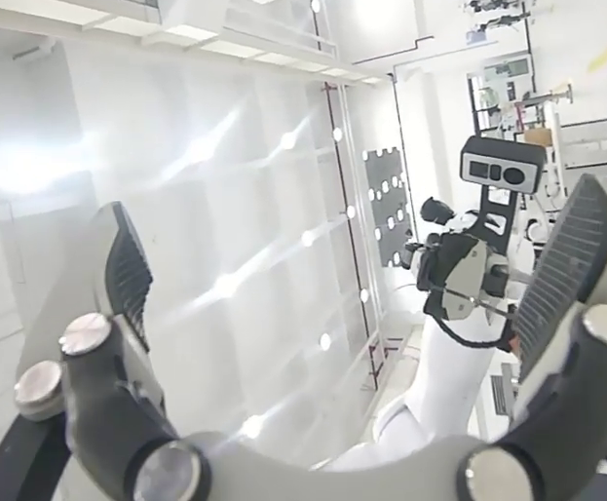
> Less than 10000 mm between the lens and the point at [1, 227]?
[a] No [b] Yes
[b]
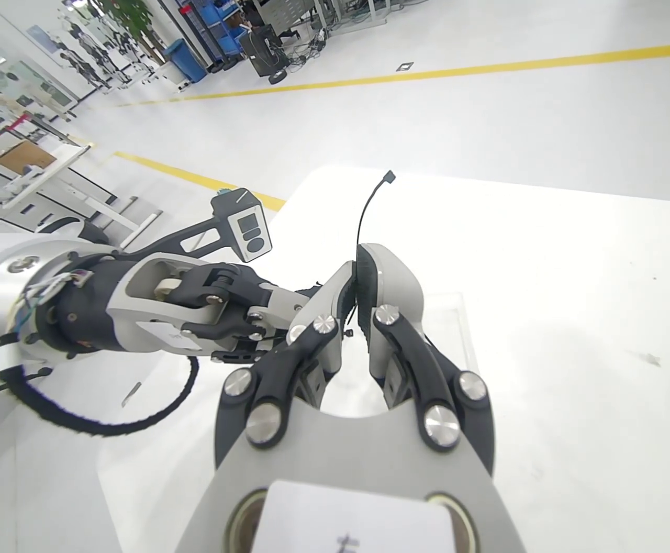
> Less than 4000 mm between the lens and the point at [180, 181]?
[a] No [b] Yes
[b]
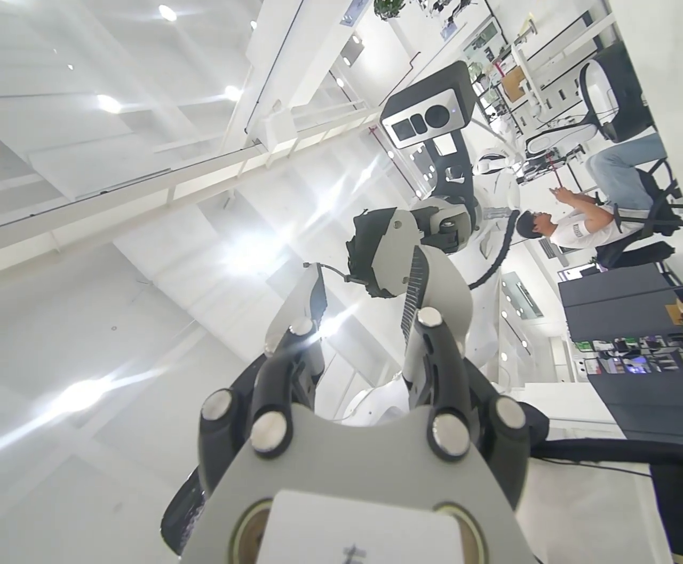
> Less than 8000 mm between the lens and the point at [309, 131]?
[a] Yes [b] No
[a]
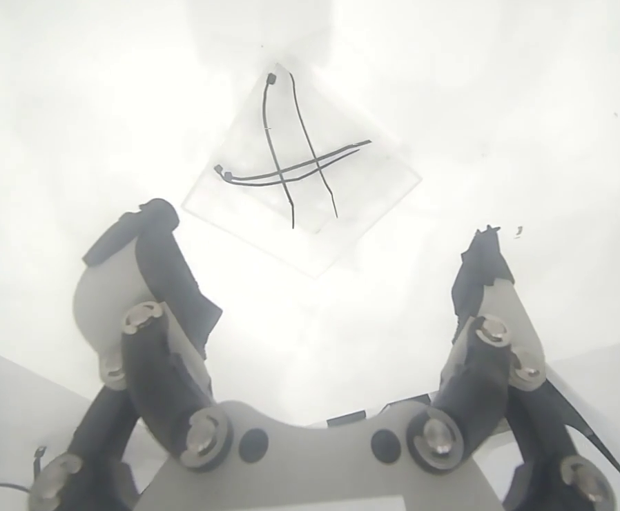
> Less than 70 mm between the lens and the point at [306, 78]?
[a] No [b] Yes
[a]
